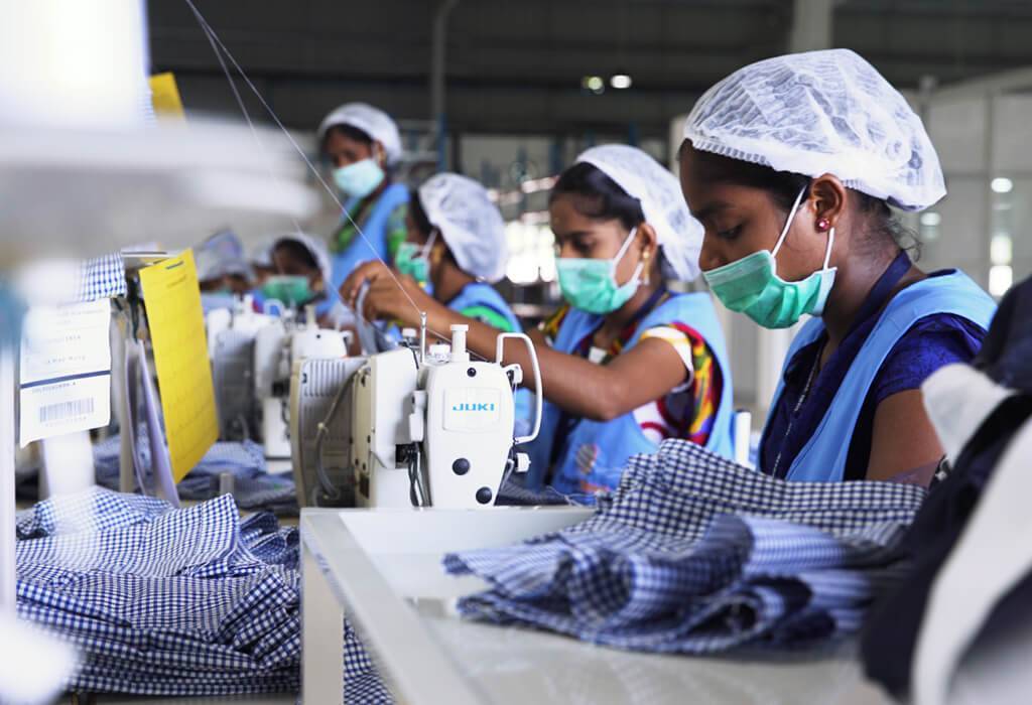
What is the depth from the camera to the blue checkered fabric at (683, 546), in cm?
78.5
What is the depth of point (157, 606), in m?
1.377
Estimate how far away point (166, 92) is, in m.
2.777
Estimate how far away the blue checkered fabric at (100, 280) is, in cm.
182.6
